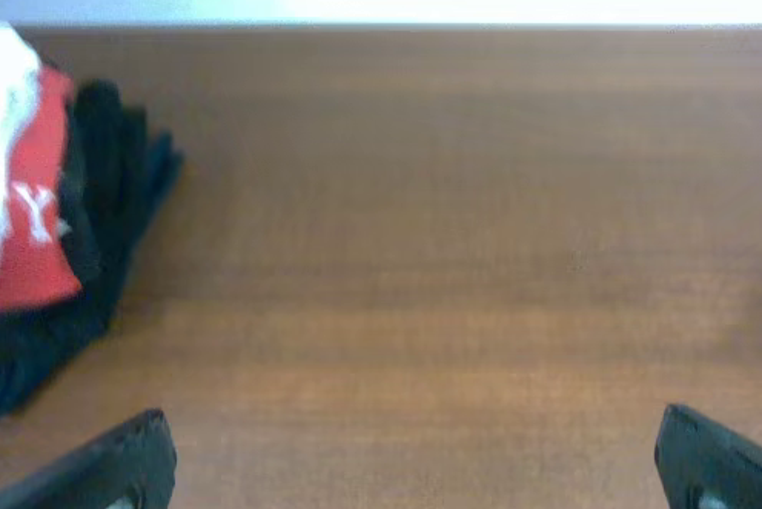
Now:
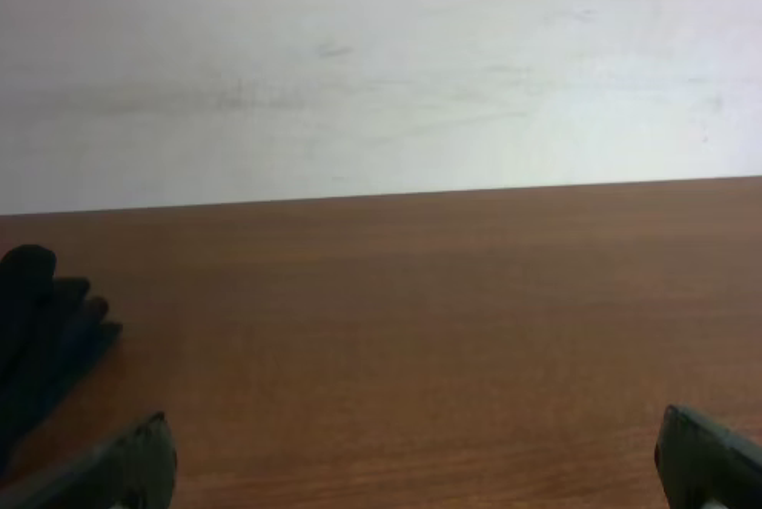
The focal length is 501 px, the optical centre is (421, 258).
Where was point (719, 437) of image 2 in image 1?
on the gripper
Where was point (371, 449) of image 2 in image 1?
[392, 267]
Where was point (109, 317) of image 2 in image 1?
[176, 146]
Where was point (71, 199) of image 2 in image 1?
[98, 10]
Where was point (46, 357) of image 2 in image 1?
[140, 185]
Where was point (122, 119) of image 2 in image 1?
out of view
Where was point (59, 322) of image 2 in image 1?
[140, 154]
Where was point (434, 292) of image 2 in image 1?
[445, 137]
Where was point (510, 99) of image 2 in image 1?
out of view
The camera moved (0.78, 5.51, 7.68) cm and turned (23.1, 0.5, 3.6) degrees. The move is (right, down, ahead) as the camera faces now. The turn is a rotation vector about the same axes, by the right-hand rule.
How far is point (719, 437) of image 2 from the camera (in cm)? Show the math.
Match in image 1: it moves with the camera, so can't triangulate
Depth by eye ≈ 7.8 cm
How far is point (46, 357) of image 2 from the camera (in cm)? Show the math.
Match in image 1: (140, 185)
Lens distortion: small
Corrected for the turn = (140, 185) rotated by (-23.1, -0.5, -3.6) degrees = (128, 410)
Disparity in x = 128 - 46 = 82 px
Pixels from centre = 128 - 421 = -293 px
Depth = (focal length * move right - pixels from centre * move ahead) / disparity = (501 * 0.78 - (-293) * 7.68) / 82 = (390.78 - (-2250.24)) / 82 = 2641.02 / 82 = 32.2 cm
